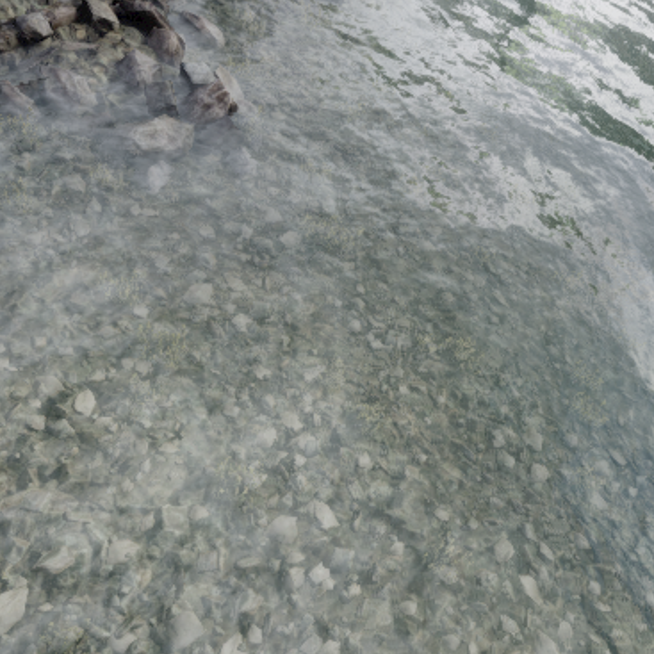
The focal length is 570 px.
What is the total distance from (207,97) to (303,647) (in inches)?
230

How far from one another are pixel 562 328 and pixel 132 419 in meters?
5.34

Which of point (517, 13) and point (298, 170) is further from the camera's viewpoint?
point (517, 13)

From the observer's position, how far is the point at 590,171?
10.7 m

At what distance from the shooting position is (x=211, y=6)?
948cm

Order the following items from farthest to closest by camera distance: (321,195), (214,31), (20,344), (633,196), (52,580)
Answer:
1. (633,196)
2. (214,31)
3. (321,195)
4. (20,344)
5. (52,580)

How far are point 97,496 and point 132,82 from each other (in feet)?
16.0

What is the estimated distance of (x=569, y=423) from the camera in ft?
20.2

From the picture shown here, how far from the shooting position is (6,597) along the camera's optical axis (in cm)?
365

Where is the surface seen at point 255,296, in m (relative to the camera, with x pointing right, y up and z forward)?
(-0.69, 0.31, 5.89)

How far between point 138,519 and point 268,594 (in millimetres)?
1064

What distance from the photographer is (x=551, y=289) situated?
7736 mm

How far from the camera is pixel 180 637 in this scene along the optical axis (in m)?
3.78

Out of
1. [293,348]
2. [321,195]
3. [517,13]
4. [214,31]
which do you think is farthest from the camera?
[517,13]

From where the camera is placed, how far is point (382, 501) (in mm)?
4858

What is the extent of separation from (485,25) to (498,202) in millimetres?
8127

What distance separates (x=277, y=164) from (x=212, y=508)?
4.60 meters

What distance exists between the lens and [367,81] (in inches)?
391

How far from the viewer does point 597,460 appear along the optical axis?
5920 mm

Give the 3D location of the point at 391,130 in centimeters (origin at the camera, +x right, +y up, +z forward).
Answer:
(106, 313, 909)

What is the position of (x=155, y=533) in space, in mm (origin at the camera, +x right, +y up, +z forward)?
(-1182, -1460, 4160)

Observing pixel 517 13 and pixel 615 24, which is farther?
pixel 615 24

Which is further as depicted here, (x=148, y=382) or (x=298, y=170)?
(x=298, y=170)
